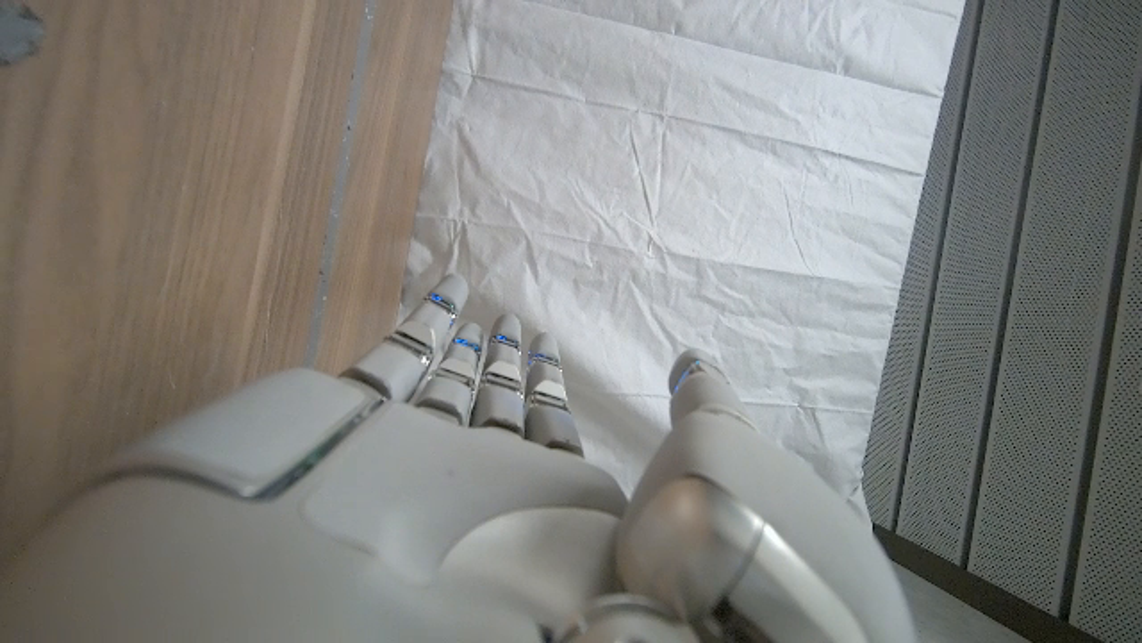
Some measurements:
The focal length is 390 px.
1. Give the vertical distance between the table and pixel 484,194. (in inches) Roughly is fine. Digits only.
4
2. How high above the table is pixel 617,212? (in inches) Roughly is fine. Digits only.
11
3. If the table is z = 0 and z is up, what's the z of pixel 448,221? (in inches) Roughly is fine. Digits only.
2
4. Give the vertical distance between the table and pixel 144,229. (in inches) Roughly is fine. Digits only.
0
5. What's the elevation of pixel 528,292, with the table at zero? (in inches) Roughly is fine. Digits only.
7
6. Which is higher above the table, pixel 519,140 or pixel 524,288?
pixel 524,288
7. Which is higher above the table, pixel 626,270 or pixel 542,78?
pixel 626,270
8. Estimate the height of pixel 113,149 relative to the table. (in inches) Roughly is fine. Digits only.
0
